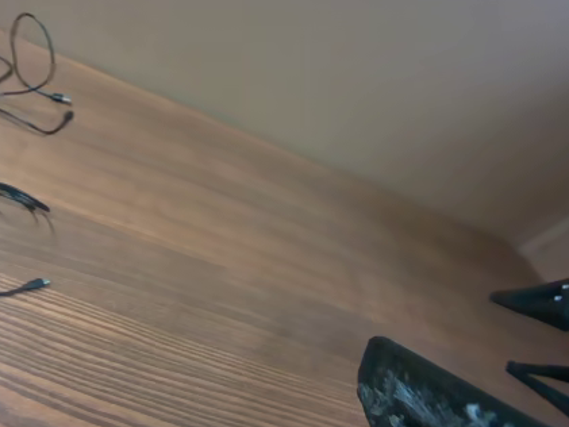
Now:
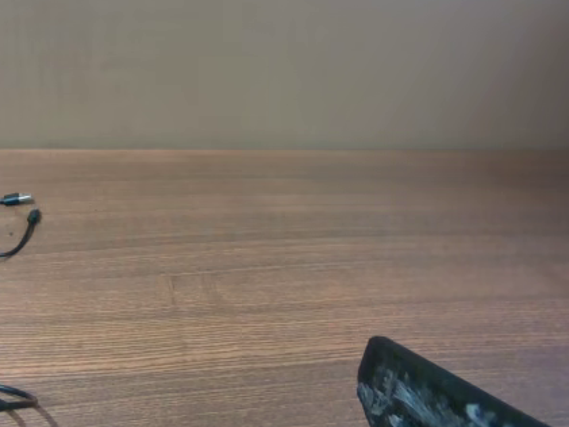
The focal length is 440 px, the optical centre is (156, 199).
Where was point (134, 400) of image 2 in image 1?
[94, 234]
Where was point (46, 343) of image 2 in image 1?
[58, 191]
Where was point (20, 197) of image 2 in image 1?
[63, 98]
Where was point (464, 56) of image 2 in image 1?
[402, 124]
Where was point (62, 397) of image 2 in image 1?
[59, 218]
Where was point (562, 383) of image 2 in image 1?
[309, 316]
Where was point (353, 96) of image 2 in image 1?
[315, 119]
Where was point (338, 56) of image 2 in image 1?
[316, 87]
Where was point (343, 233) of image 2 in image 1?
[253, 204]
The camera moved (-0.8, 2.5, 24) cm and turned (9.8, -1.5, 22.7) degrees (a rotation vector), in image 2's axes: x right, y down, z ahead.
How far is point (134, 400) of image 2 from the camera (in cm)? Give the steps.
In image 1: (94, 234)
Lens distortion: small
Without the rotation = (94, 234) rotated by (-9.8, 1.5, -22.7) degrees = (137, 329)
Shift in y = 329 − 400 = -71 px
Pixels from centre = 329 − 199 = 130 px
Depth = (focal length × move down − pixels from centre × move ahead) / shift = (440 × 2.5 − 130 × 24) / (-71) = (1100 − 3120) / (-71) = -2020 / (-71) = 28.5 cm
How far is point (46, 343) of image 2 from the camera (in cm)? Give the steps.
In image 1: (58, 191)
Lens distortion: small
Without the rotation = (58, 191) rotated by (-9.8, 1.5, -22.7) degrees = (87, 302)
Shift in x = 87 − 46 = 41 px
Pixels from centre = 87 − 156 = -69 px
Depth = (focal length × move right − pixels from centre × move ahead) / shift = (440 × (-0.8) − (-69) × 24) / 41 = (-352 − (-1656)) / 41 = 1304 / 41 = 31.8 cm
